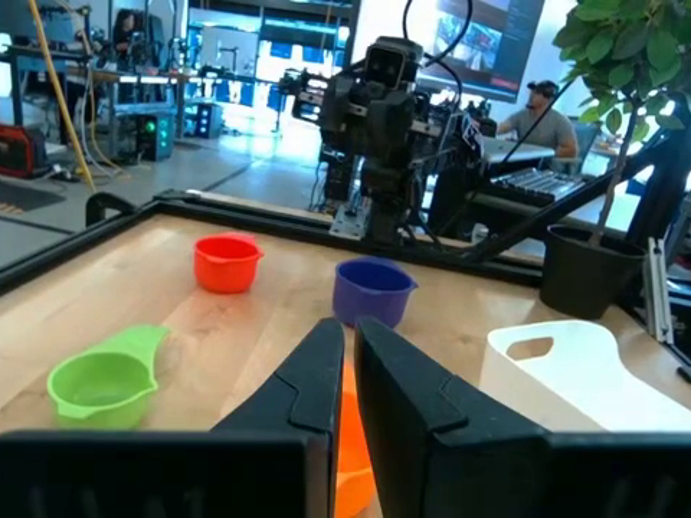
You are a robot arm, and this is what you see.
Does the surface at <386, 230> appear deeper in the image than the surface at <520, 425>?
yes
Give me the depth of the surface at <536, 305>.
That's 0.652 m.
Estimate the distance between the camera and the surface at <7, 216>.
I'd estimate 2.610 m.
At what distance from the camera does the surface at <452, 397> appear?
Depth: 0.068 m.
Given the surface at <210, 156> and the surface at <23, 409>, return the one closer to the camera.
The surface at <23, 409> is closer.
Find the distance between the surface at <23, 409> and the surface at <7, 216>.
My estimate is 2.955 m.
